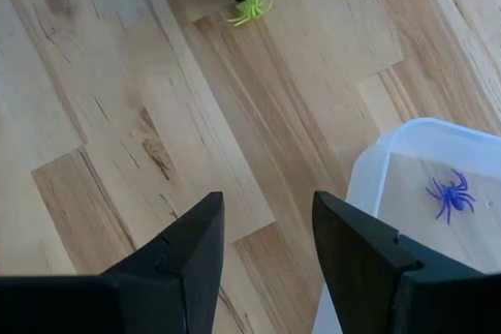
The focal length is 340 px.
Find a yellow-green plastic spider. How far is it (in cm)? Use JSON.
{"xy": [250, 7], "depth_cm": 22.9}
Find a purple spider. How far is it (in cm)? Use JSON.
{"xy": [455, 198], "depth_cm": 21.8}
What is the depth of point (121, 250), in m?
0.219
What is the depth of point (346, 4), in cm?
22.9
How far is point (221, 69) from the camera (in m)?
0.226
